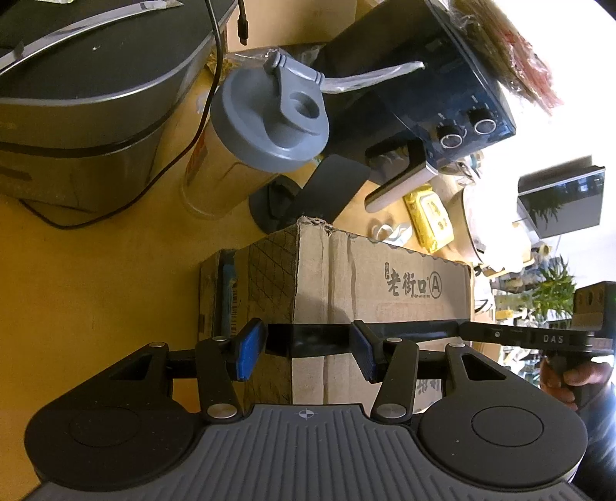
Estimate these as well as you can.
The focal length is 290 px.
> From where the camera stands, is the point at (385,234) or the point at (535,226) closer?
The point at (385,234)
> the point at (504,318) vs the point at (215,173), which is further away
The point at (504,318)
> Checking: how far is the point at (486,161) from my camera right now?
Roughly 538 millimeters
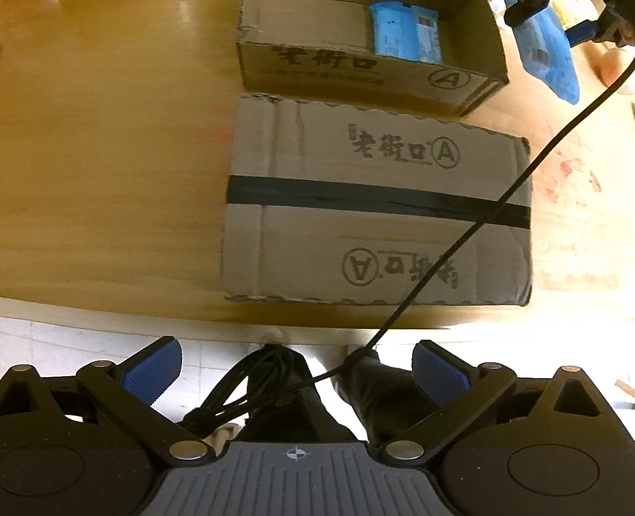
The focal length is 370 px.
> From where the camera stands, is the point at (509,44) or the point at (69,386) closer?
The point at (69,386)
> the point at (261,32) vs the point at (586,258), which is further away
The point at (586,258)
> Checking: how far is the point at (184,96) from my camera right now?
Roughly 291 millimeters
